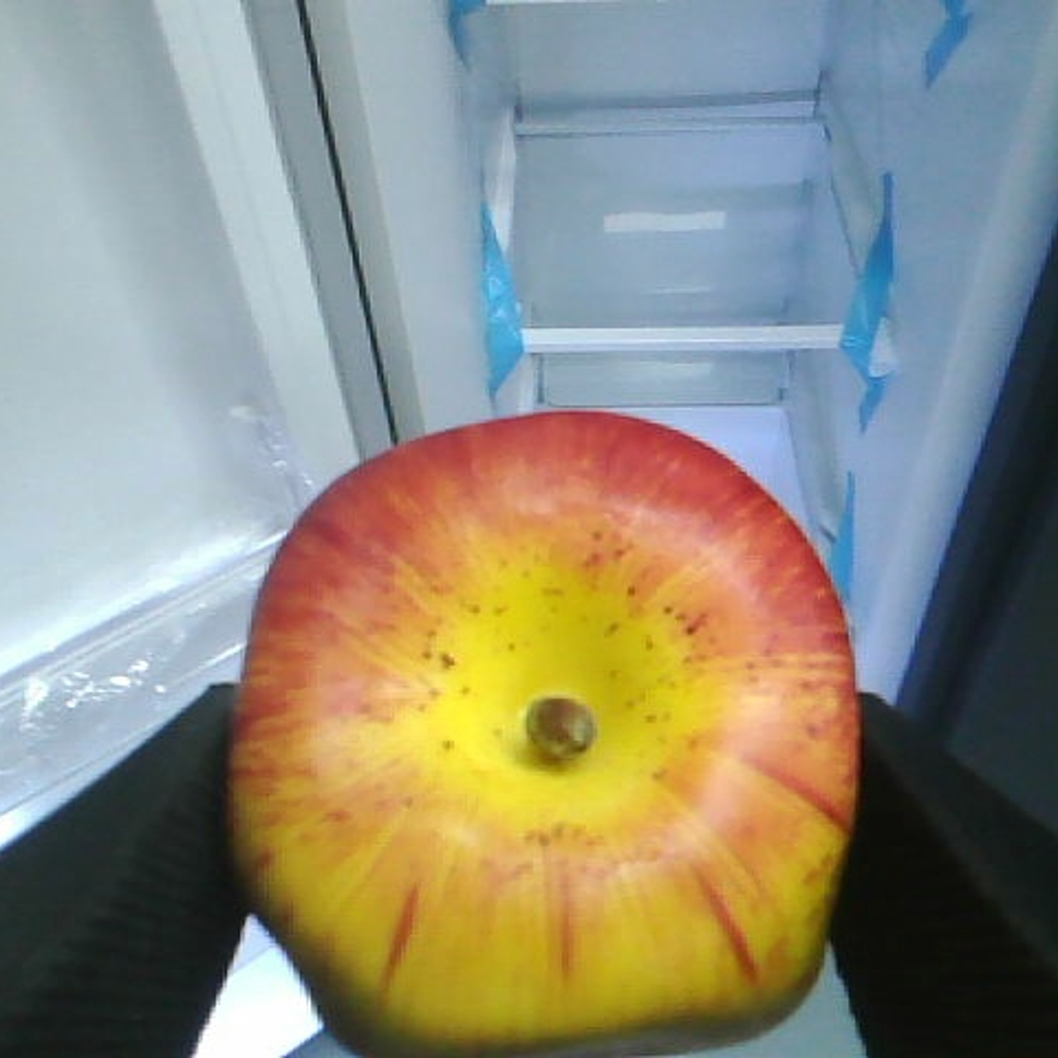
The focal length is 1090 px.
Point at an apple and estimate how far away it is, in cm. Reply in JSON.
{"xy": [545, 728], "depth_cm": 9.6}
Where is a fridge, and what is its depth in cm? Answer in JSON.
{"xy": [666, 243], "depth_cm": 110.9}
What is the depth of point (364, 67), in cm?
50.2
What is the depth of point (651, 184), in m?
1.06
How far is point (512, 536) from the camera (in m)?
0.10
